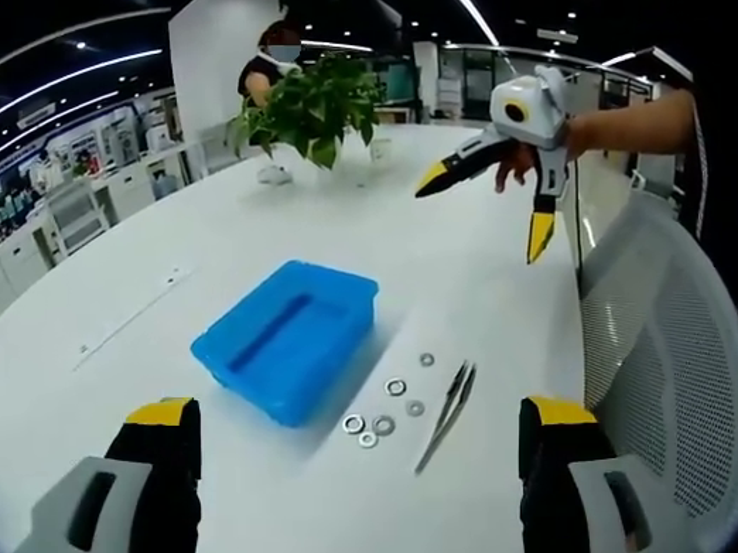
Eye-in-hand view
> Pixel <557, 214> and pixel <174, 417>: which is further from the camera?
Pixel <557, 214>.
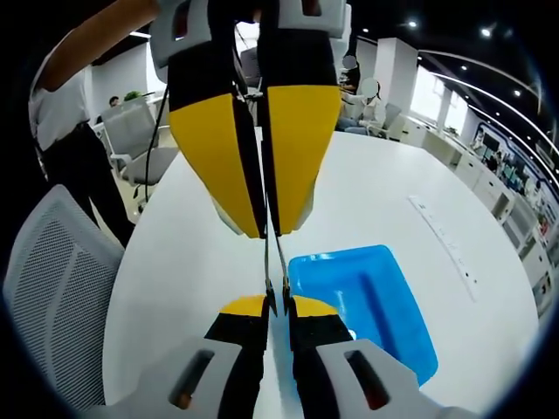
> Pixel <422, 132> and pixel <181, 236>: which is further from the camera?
Pixel <422, 132>.
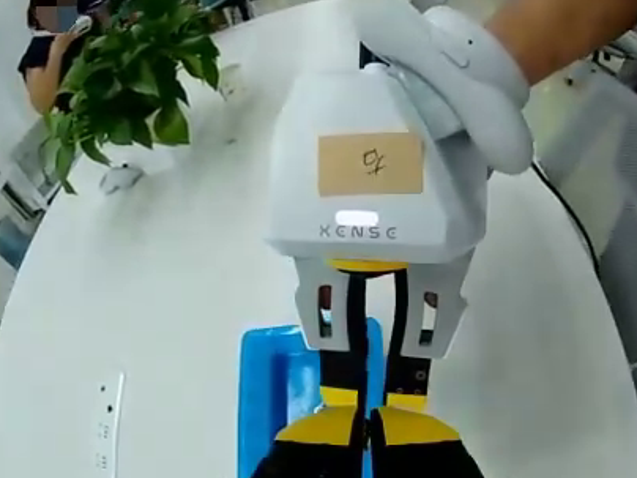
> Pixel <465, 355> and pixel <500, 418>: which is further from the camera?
Pixel <465, 355>.
